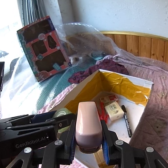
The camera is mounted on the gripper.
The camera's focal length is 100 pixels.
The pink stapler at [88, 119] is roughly two centimetres across.
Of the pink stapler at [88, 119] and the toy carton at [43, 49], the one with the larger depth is the toy carton.
